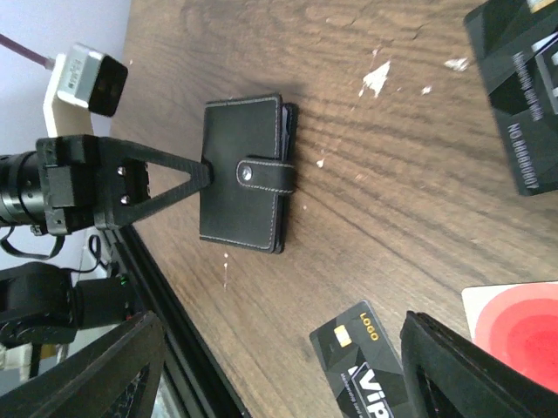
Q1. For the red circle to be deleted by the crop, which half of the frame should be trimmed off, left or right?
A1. right

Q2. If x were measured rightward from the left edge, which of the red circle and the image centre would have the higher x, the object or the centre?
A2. the object

